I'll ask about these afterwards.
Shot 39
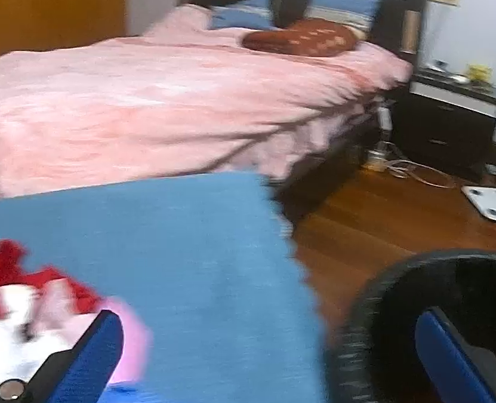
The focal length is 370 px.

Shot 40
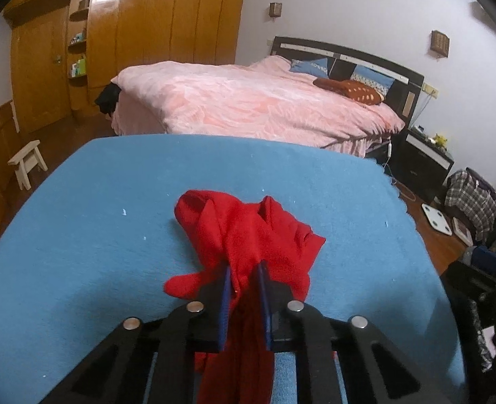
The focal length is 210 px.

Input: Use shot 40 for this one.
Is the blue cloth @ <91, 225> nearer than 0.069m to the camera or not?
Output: no
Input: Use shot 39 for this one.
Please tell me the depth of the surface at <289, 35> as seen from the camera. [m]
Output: 1.52
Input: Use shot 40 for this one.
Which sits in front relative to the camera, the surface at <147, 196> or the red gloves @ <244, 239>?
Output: red gloves @ <244, 239>
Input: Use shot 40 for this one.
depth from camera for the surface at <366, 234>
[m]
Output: 0.21
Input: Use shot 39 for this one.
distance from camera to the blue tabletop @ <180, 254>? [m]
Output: 0.38
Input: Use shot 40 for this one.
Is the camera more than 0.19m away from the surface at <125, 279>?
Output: no
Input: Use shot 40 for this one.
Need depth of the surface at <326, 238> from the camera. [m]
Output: 0.20
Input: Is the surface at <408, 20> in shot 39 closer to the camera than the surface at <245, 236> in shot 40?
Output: no
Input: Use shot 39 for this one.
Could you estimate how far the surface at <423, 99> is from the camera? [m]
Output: 1.61
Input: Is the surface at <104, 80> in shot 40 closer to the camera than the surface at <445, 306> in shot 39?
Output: no
